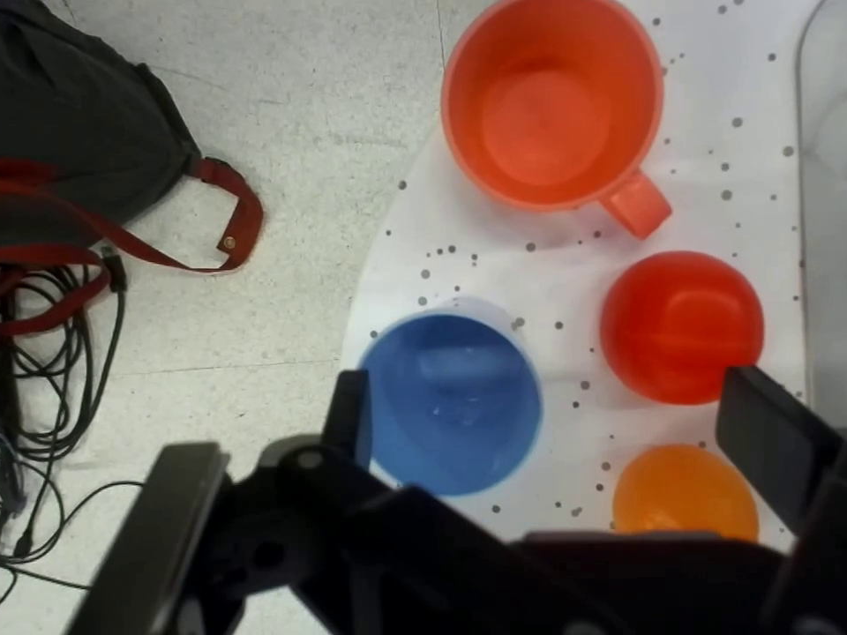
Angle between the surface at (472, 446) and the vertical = 62 deg
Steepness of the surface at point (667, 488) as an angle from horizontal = 46 deg
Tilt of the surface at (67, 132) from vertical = 5 deg
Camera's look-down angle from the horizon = 77 deg
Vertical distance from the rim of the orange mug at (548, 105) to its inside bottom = 3.8 centimetres
